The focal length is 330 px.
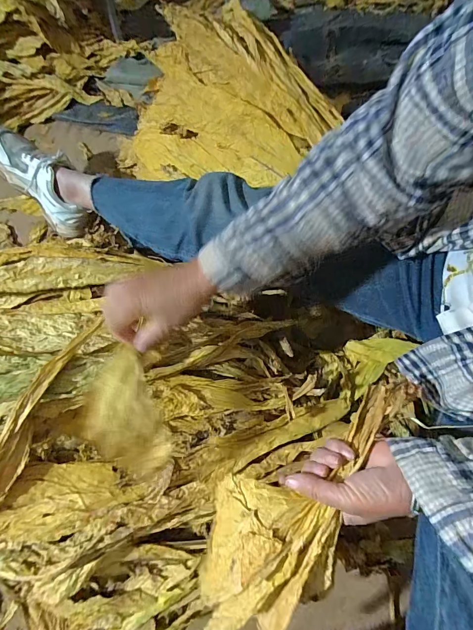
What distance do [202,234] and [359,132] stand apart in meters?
0.317

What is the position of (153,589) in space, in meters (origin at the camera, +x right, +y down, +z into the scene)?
(-0.129, 0.426, 0.511)

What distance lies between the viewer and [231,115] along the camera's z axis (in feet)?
2.018

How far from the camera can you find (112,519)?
1.460 feet

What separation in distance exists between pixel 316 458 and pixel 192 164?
0.622 m

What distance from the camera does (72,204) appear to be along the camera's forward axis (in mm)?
727

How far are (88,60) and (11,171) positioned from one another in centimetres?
48.8

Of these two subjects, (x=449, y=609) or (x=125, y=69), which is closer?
(x=449, y=609)

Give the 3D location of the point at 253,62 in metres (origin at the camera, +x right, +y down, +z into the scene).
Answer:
(0.030, -0.451, 0.588)

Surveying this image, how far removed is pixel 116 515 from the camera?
44.4cm

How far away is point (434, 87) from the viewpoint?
22.1 cm

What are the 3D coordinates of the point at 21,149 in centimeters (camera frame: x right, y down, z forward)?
(-46.9, -36.0, 71.6)

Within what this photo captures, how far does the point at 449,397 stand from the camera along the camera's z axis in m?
0.355

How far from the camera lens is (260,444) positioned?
1.650 ft

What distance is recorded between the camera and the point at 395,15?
1.168 metres

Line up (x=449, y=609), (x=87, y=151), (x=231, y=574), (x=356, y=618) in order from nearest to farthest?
(x=449, y=609) → (x=231, y=574) → (x=356, y=618) → (x=87, y=151)

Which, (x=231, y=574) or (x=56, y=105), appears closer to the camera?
(x=231, y=574)

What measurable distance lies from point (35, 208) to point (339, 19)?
1183 millimetres

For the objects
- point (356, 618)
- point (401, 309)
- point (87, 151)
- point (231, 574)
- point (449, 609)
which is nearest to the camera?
point (449, 609)

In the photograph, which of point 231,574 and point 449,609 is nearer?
point 449,609

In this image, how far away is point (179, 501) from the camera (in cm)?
46.5

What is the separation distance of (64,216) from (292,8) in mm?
1159

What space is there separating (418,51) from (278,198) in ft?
0.480
